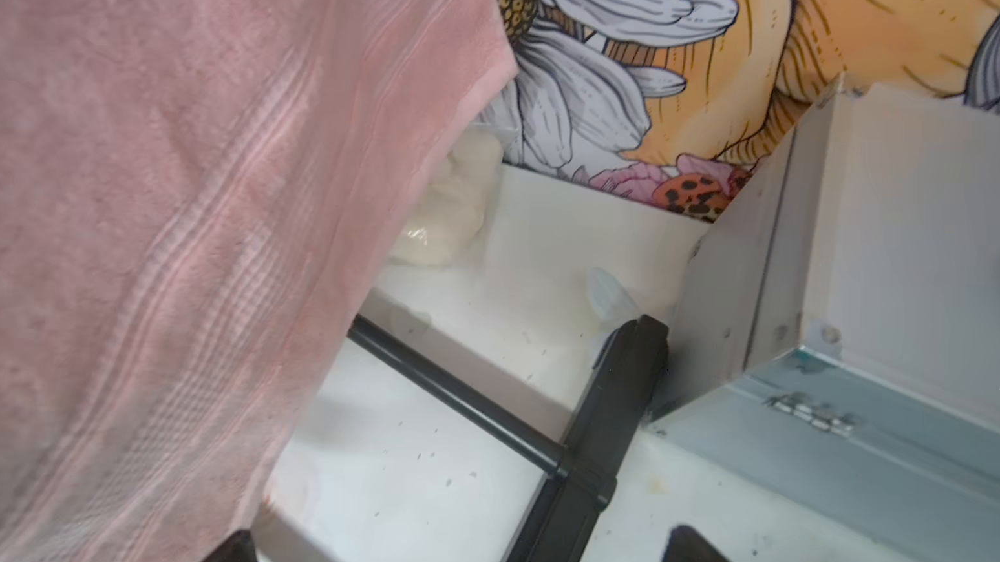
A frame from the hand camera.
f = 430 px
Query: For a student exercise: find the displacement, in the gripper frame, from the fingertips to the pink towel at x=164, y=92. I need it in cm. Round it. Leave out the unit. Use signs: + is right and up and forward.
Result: -8, +8, +6
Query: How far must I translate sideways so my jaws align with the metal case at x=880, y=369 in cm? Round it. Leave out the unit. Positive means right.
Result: +16
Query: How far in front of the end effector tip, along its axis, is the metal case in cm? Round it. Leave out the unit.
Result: 8
